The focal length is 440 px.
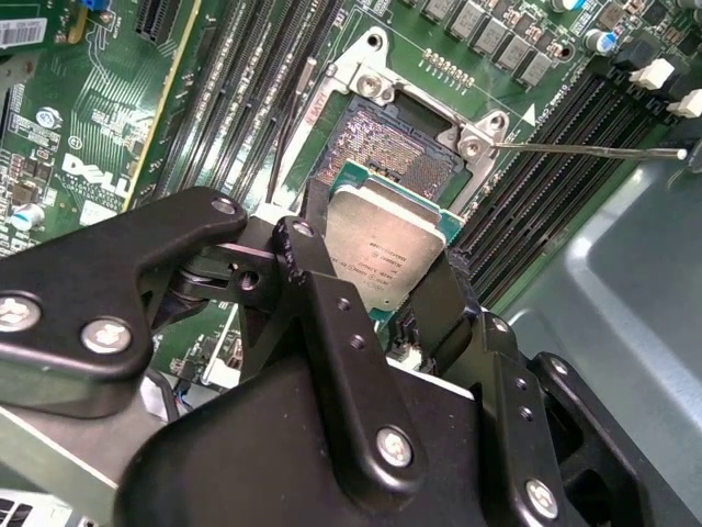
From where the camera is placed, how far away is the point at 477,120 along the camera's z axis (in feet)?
0.546

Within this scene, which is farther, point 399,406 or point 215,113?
point 215,113

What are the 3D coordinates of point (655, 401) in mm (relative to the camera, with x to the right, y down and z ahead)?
(96, 44, 135)

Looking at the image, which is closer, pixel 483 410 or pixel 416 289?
pixel 483 410

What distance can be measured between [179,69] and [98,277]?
8.4 centimetres

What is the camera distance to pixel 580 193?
0.182m

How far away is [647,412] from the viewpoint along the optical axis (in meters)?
0.136

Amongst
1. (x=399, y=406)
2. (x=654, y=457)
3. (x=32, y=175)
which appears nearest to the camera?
(x=399, y=406)

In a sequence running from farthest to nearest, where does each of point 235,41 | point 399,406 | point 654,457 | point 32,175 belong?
point 32,175 > point 235,41 > point 654,457 > point 399,406

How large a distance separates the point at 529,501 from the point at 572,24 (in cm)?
15.6

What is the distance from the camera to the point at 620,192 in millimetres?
184

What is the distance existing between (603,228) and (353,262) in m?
0.118

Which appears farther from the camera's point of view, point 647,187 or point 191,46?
point 647,187

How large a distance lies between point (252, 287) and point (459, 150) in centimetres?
10.1

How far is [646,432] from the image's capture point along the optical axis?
0.133 meters

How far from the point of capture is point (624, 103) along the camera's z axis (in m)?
0.163

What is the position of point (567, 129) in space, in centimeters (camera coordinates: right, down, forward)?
(8.5, -5.2, 16.8)

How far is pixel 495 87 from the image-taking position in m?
0.160

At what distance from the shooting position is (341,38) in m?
0.151

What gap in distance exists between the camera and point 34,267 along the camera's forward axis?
0.065 m

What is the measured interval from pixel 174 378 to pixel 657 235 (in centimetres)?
23.0

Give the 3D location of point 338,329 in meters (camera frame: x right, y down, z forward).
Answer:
(-0.002, 0.012, 0.078)

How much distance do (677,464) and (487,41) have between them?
143mm
